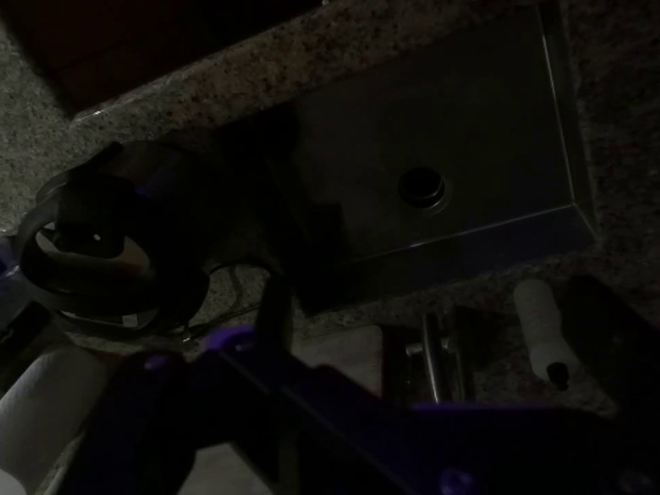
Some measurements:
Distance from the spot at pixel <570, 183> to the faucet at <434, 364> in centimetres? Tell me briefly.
I get 51.7 cm.

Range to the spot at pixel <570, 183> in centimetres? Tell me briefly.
91.3 cm or so.

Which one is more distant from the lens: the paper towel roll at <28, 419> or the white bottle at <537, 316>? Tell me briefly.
The paper towel roll lies farther out.

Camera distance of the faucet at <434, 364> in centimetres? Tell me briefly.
Maybe 59.3 cm.

